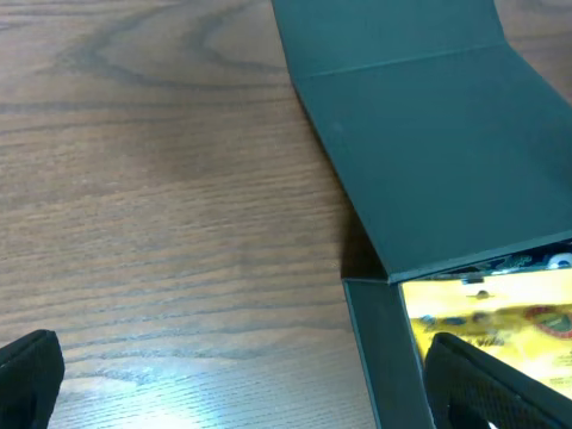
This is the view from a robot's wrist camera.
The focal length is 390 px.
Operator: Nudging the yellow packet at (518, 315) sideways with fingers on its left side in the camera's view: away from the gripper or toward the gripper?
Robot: Away from the gripper
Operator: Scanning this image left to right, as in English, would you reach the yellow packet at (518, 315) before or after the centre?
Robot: After
